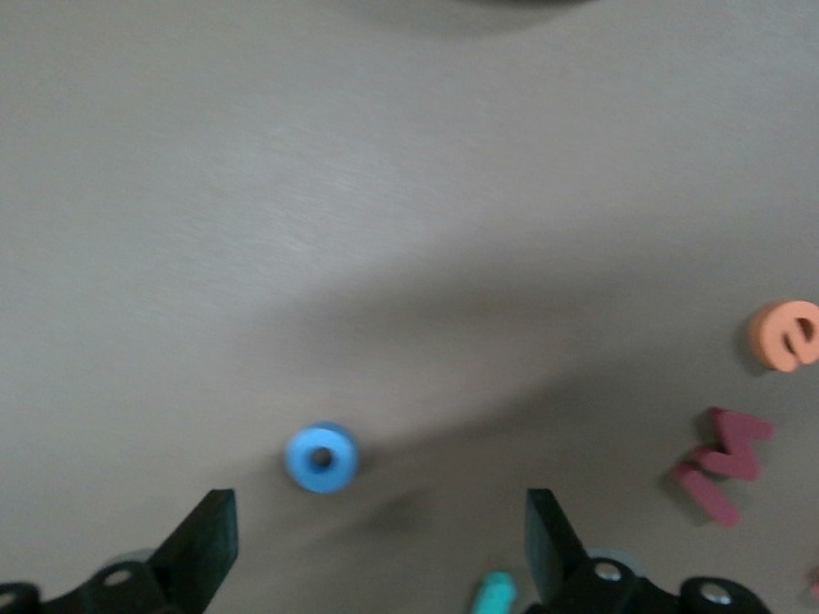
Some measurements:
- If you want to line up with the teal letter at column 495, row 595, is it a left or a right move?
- For the teal letter at column 495, row 595, it's right.
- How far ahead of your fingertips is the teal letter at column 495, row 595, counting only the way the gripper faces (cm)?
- Looks like 2 cm.
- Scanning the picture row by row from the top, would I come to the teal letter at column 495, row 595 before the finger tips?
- No.
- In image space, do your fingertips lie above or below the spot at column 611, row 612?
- In the frame, the fingertips are above the spot at column 611, row 612.
